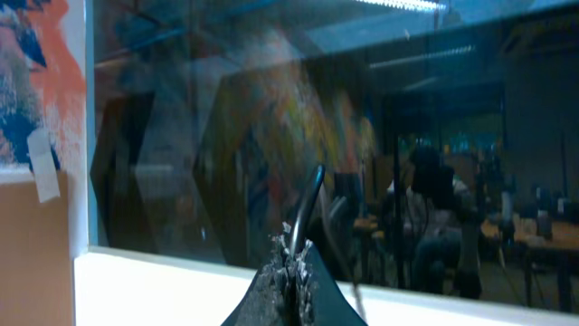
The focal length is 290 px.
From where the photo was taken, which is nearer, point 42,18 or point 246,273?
point 246,273

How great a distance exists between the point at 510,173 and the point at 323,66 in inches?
13.11

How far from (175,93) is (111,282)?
53.0 centimetres

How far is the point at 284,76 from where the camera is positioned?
56.4 centimetres

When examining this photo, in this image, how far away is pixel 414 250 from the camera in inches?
18.53

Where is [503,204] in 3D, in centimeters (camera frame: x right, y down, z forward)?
(30.9, 6.0, 41.4)

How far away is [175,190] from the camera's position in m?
0.72

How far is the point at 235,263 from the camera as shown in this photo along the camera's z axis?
640mm

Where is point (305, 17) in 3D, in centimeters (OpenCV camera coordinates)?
(3.4, -26.6, 53.9)

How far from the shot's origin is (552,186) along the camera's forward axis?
1.275ft

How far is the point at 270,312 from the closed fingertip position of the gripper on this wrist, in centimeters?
3.3

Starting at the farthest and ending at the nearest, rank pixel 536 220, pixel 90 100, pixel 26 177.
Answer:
pixel 90 100, pixel 26 177, pixel 536 220

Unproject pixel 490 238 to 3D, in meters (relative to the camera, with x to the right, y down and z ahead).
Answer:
(0.297, 0.112, 0.423)

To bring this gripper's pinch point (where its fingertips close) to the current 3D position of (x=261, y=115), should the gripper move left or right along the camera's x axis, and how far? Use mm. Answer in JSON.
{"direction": "left", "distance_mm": 50}

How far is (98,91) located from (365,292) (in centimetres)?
88.4

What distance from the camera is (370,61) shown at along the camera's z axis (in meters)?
0.49

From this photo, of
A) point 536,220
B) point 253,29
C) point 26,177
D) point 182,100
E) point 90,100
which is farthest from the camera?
point 90,100

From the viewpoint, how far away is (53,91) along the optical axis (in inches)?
32.09

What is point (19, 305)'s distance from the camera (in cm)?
73.7

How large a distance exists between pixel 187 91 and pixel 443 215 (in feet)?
1.92

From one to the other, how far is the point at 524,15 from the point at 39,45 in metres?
1.07

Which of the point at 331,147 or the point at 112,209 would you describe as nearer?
the point at 331,147

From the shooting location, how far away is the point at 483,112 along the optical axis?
41.7cm

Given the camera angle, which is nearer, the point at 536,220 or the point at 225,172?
the point at 536,220

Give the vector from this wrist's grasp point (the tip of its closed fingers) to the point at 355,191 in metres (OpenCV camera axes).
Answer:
(0.120, 0.017, 0.415)

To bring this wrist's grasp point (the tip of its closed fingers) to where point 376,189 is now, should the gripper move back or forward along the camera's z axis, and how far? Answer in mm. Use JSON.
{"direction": "forward", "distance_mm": 398}

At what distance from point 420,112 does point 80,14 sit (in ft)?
3.31
